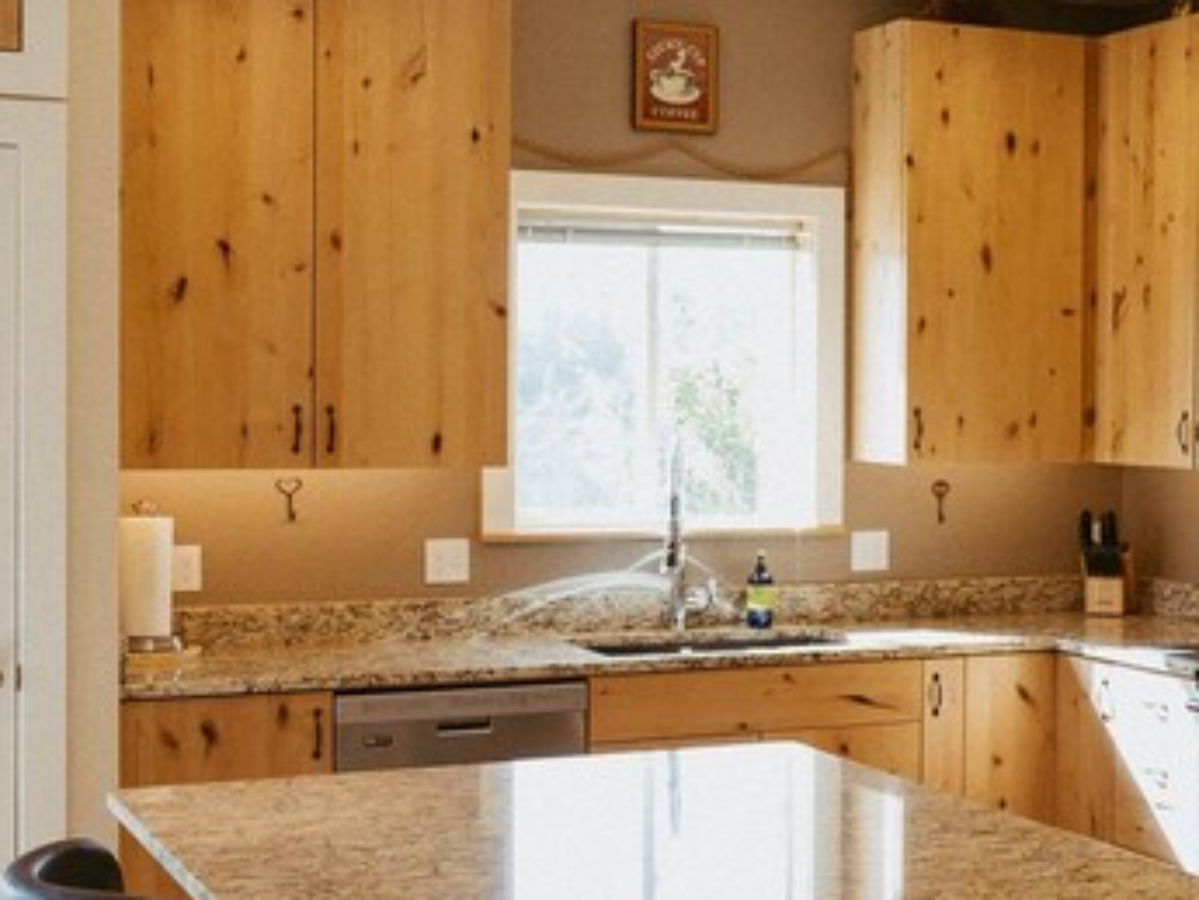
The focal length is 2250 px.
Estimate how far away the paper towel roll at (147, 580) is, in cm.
495.3
